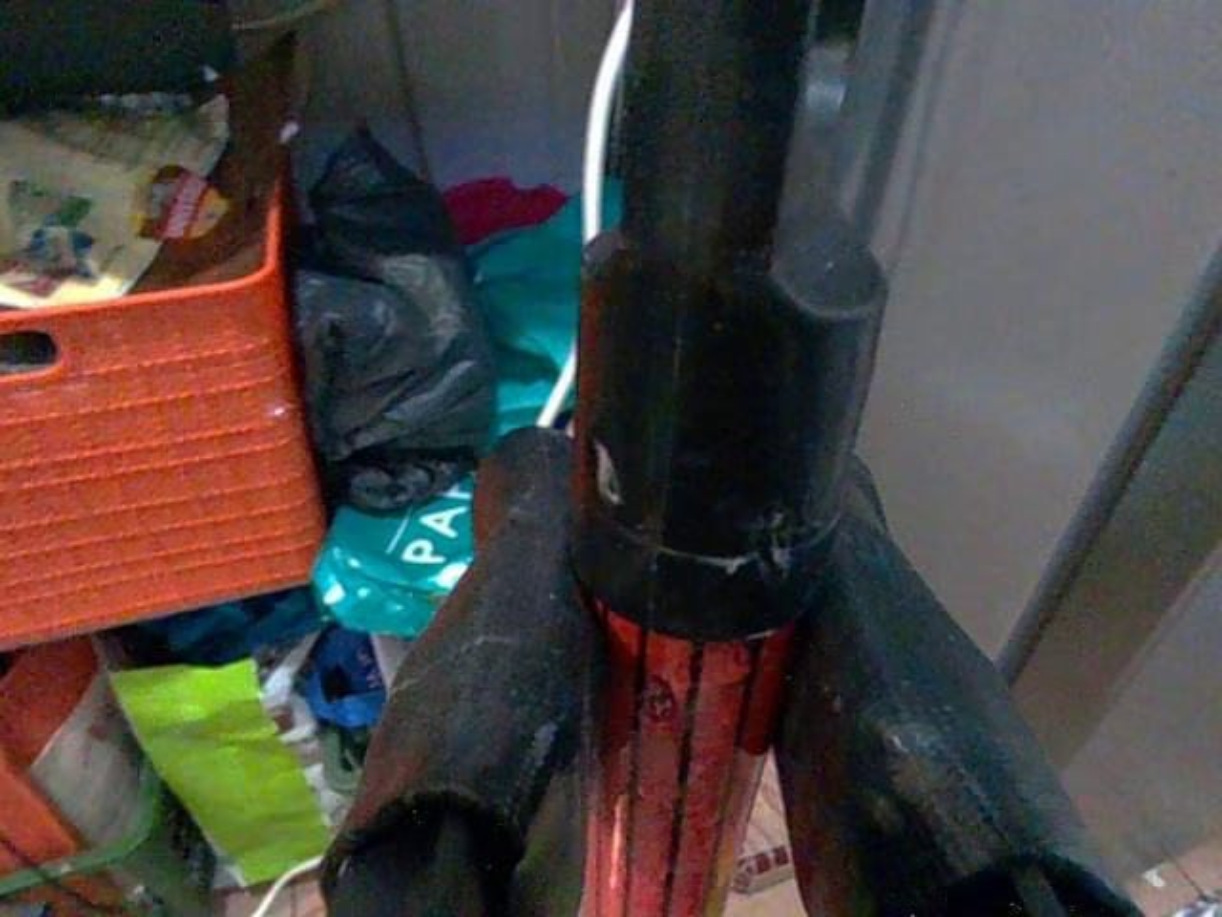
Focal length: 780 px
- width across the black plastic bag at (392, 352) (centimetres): 10.2
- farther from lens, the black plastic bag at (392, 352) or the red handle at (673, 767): black plastic bag
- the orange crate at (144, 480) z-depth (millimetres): 387
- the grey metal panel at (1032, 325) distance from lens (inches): 15.4
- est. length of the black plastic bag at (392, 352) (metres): 0.231
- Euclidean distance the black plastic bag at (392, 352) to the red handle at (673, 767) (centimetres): 37.8
